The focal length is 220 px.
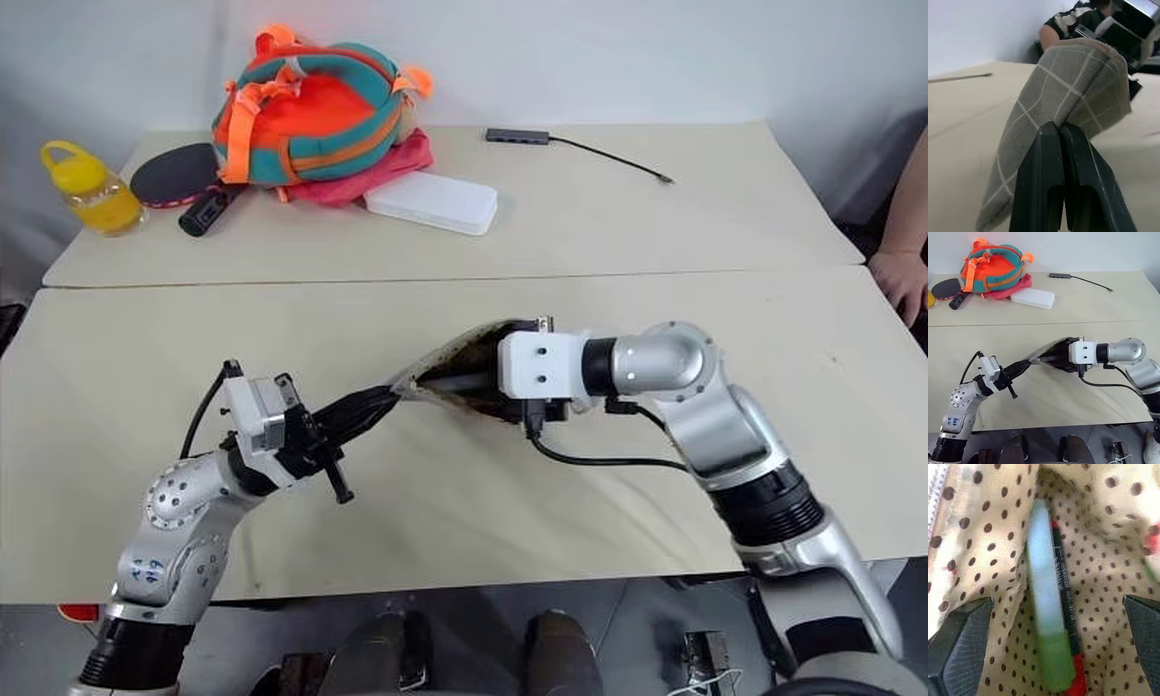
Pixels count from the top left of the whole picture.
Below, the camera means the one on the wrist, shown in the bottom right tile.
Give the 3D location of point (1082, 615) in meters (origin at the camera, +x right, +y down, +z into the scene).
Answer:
(0.028, 0.026, 0.160)

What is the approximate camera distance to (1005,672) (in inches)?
4.97

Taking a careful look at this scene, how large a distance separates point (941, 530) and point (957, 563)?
0.040 feet

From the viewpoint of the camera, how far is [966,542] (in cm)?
8.1

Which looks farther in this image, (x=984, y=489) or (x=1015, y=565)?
(x=1015, y=565)

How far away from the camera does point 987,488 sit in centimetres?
7.9

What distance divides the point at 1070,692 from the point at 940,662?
4.37 inches

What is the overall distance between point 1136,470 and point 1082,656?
0.13 metres

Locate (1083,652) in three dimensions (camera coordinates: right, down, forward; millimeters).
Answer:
(28, 52, 159)

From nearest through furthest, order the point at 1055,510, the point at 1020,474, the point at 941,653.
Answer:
the point at 941,653 → the point at 1020,474 → the point at 1055,510

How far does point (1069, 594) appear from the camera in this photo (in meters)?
0.16

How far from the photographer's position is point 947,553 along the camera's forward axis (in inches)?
2.95

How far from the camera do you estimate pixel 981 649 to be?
88 mm

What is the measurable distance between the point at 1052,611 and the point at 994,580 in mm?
46

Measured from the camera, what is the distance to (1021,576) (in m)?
0.14

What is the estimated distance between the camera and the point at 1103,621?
154mm

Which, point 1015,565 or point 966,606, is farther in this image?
point 1015,565
